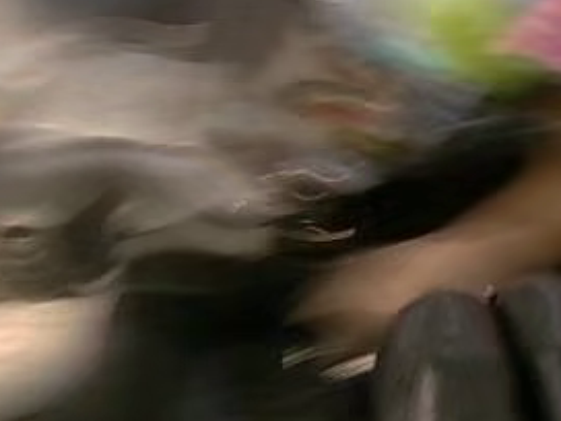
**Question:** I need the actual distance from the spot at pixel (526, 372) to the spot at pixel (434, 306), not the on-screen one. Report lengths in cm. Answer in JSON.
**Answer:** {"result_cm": 1.3}

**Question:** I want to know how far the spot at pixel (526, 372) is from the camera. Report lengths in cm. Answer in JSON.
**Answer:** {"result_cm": 7.2}

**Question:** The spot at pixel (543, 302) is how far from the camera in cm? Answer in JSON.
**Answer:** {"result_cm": 7.9}

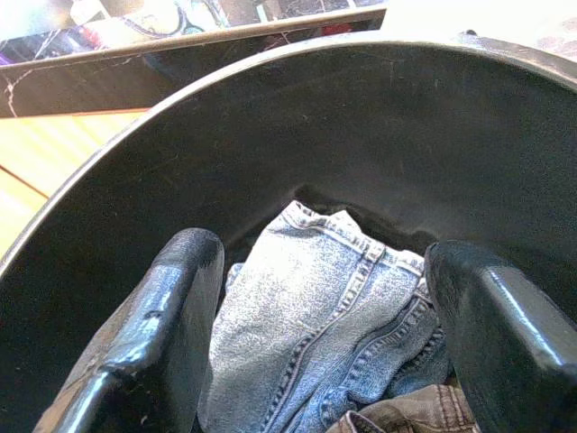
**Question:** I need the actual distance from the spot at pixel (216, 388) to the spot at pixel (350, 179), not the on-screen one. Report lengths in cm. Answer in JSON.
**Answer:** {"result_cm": 19.8}

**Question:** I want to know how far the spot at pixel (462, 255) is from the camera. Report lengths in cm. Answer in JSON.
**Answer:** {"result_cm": 8.5}

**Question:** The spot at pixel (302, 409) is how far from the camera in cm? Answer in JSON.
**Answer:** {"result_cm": 25.6}

